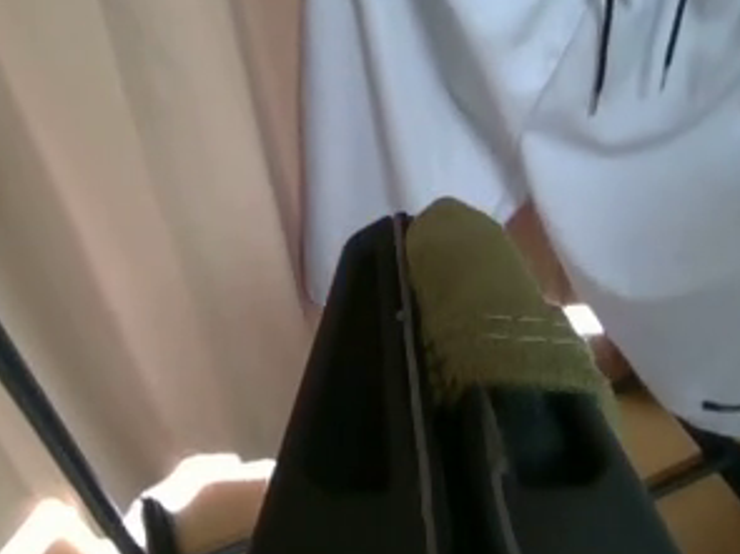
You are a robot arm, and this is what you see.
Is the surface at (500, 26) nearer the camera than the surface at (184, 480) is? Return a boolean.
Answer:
true
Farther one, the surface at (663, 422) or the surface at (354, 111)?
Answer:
surface at (663, 422)
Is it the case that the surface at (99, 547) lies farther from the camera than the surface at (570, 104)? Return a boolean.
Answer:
true
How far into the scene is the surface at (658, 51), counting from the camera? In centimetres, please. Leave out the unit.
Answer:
61.5
